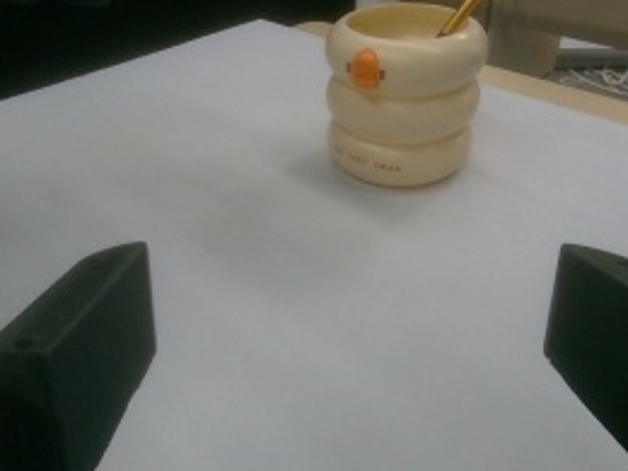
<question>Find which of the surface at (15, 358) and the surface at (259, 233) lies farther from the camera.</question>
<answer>the surface at (259, 233)</answer>
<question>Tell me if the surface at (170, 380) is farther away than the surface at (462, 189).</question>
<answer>nope</answer>
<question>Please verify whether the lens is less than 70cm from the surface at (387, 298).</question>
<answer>yep</answer>
